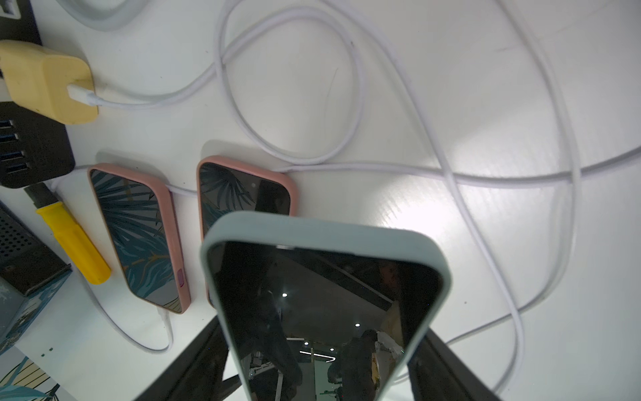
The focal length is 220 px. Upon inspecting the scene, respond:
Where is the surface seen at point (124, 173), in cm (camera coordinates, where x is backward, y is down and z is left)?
(-18.2, -1.8, 15.6)

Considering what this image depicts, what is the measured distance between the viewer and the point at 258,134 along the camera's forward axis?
0.152 meters

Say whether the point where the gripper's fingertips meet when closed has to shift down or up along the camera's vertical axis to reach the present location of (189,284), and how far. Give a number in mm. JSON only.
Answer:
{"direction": "down", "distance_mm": 35}

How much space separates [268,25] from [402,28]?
72 millimetres

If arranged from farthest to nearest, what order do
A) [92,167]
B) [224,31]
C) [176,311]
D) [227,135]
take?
[176,311] → [92,167] → [227,135] → [224,31]

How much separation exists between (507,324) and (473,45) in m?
0.170

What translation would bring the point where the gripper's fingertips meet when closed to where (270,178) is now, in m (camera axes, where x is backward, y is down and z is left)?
(-0.053, -0.062, 0.031)

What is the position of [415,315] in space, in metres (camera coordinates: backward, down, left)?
(-0.080, 0.039, -0.035)

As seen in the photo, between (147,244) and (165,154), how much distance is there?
8.9cm

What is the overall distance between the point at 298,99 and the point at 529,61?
0.376ft

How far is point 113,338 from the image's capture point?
33.8 cm

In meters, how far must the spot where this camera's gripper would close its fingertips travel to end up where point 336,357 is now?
0.023

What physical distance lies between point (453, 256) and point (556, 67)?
105 mm

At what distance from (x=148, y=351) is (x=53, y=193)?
8.96 inches

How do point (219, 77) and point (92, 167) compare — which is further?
point (92, 167)

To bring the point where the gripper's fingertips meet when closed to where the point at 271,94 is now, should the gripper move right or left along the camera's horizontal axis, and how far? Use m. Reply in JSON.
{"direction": "left", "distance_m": 0.028}

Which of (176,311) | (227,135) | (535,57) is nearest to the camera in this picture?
(535,57)

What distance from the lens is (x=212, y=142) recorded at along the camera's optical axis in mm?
164

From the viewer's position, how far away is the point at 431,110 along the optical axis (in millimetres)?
121

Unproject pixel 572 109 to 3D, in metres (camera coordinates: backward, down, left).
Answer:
(-0.106, -0.039, -0.122)

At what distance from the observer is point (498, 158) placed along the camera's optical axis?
0.121 meters

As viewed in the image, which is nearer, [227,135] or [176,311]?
[227,135]

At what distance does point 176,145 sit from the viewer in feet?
0.571

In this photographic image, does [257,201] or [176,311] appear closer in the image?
[257,201]

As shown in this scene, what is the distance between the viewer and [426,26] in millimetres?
109

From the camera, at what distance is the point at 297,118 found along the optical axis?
0.141 metres

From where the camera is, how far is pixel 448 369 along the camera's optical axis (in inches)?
2.59
